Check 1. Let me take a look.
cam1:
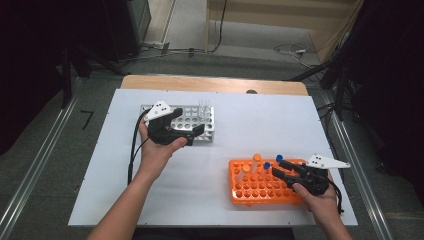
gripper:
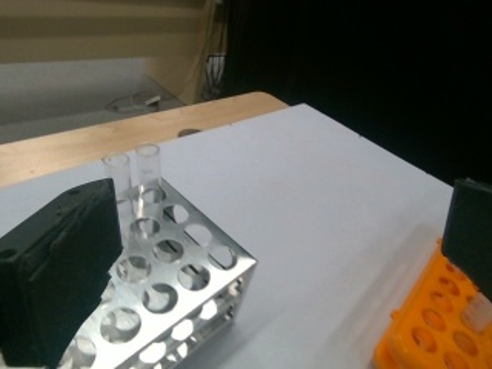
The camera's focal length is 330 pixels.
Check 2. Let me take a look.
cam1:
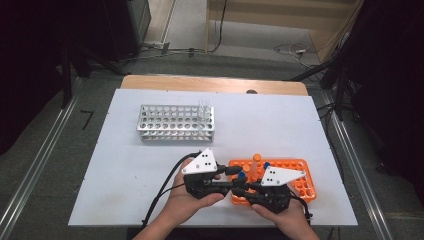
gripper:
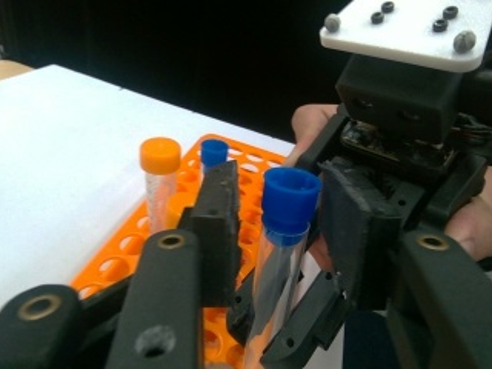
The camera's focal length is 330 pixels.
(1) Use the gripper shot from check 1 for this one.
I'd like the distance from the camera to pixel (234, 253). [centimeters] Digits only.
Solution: 21.3
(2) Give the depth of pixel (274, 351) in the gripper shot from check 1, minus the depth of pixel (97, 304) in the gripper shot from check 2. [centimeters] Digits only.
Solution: 17.6
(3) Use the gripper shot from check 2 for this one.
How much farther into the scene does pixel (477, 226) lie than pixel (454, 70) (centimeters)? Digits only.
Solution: 2.6
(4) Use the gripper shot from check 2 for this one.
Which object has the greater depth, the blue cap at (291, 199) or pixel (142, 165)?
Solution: pixel (142, 165)
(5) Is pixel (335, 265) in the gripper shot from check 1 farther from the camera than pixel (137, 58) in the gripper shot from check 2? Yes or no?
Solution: no
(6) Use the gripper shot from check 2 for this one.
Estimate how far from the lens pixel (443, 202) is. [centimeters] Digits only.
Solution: 12.8
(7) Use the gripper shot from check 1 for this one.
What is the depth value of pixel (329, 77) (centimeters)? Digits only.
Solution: 129.6
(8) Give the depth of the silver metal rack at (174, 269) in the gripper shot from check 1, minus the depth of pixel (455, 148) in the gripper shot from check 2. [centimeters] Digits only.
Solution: 5.1
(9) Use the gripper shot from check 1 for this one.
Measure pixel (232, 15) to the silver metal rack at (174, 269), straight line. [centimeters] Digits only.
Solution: 142.6
